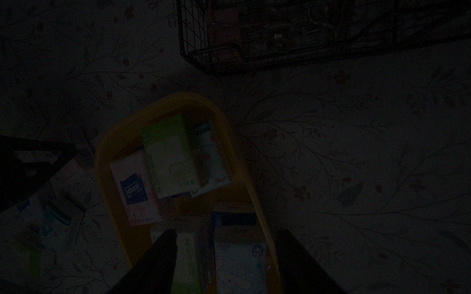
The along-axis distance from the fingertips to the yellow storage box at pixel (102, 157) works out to 3.9 in.
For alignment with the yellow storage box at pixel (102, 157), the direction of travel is left.
